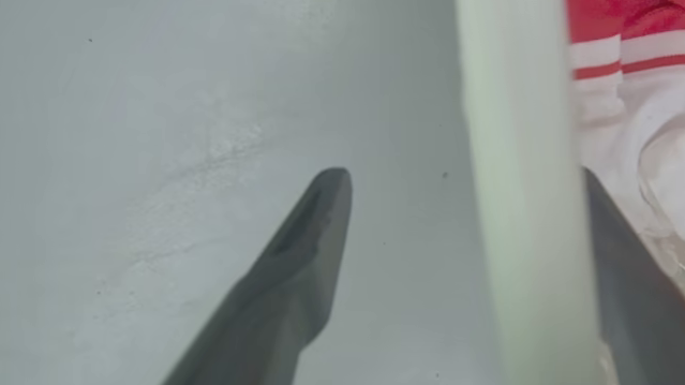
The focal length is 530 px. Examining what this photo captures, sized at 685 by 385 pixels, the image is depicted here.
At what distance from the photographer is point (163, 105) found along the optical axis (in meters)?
0.251

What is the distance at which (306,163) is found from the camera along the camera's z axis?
0.248m

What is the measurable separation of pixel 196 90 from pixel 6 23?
83 mm

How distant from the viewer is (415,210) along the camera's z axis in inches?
9.81

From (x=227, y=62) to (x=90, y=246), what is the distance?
0.110 meters

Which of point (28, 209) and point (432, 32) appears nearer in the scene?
point (432, 32)

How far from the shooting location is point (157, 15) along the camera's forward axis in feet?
0.783

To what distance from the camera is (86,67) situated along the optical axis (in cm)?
25.1

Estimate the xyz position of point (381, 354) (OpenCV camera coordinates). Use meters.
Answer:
(0.021, 0.084, 0.282)

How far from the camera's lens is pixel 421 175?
24.2 centimetres

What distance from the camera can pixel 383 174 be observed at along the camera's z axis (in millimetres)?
245

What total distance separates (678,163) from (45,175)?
0.889 feet

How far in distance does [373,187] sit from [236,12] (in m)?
0.096

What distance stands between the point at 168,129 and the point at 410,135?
0.107m

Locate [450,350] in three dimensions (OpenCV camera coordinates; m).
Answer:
(0.056, 0.083, 0.277)

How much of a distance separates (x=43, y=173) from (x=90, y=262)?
4.6 cm

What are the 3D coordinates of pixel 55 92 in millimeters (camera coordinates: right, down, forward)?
(-123, -44, 257)

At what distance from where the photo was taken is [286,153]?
248 millimetres

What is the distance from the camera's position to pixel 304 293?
8.7 centimetres
